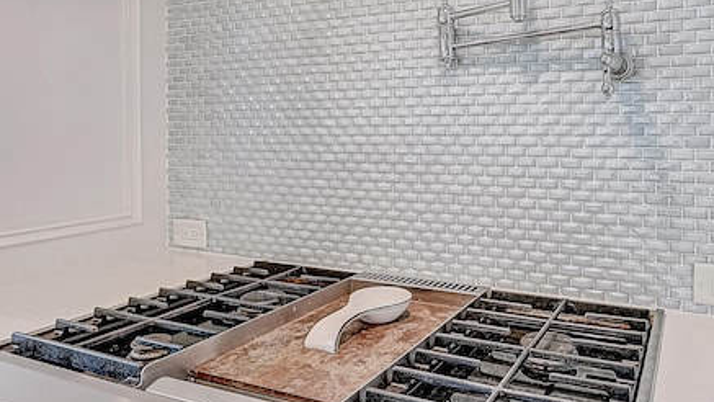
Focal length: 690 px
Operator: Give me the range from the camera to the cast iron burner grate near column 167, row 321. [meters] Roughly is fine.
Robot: 0.92 m, roughly.
